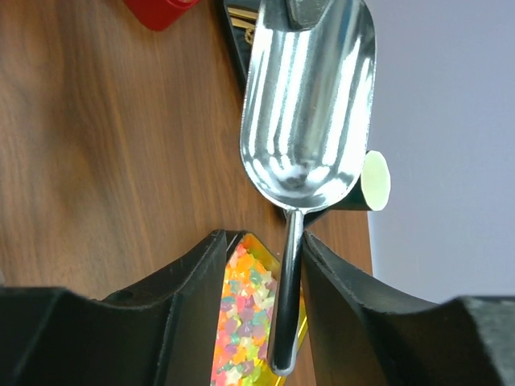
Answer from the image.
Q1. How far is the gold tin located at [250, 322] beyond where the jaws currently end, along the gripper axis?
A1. 5.3cm

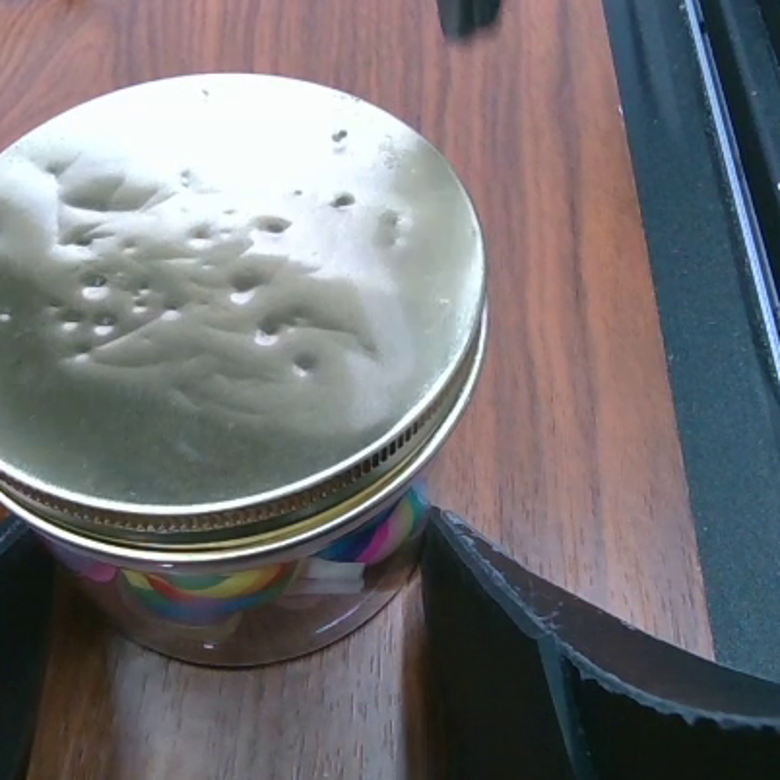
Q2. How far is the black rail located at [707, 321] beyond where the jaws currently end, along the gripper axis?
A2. 6.5cm

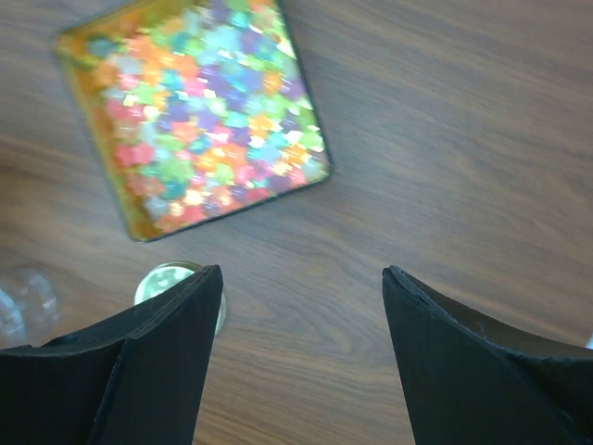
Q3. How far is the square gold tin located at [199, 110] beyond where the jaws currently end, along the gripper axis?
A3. 19.2cm

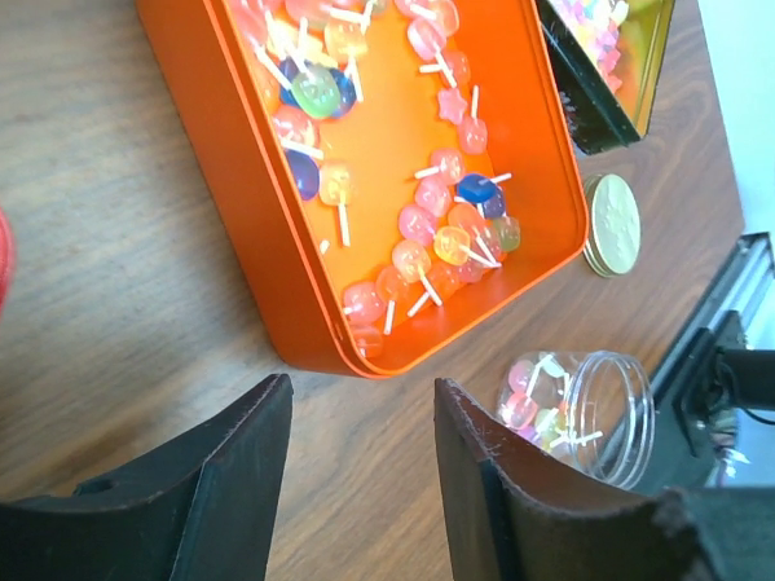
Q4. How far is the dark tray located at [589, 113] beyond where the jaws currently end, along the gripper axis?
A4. 24.0cm

